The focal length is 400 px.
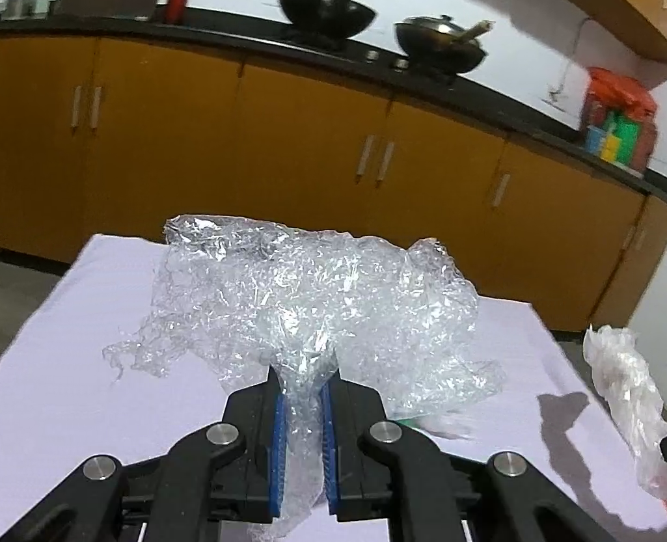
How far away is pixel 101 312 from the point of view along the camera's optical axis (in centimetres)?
29.8

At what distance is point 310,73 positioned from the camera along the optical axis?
875 mm

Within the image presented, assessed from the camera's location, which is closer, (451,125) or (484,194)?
(451,125)

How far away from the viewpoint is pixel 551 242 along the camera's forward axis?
1245 mm

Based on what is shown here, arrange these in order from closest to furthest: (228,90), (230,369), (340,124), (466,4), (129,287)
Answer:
(230,369)
(129,287)
(228,90)
(340,124)
(466,4)

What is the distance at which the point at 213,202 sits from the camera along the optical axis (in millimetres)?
997

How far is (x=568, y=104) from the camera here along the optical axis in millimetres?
1569

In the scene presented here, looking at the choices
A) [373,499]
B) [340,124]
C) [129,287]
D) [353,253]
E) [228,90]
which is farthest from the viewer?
[340,124]

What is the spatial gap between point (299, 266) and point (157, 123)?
0.921 m

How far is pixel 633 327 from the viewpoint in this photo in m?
1.534

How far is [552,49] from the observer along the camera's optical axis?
4.688ft

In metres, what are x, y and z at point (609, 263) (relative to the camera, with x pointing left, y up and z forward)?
(-1.126, 0.015, 1.351)

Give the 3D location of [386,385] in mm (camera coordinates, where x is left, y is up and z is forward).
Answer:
(-17, -36, 123)

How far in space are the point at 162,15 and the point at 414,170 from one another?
104.5 centimetres

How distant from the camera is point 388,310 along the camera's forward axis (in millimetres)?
134

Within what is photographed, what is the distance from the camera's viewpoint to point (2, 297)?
875 millimetres

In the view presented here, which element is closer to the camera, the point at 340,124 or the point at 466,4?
the point at 340,124

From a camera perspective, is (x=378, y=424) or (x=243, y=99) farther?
(x=243, y=99)

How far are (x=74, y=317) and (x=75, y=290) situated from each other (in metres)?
0.039

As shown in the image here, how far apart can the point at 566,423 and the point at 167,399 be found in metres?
0.365

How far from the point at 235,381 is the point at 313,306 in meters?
0.033

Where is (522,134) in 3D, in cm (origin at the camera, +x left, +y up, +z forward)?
(-56.3, 39.2, 103.7)

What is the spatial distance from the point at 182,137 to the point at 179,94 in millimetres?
111
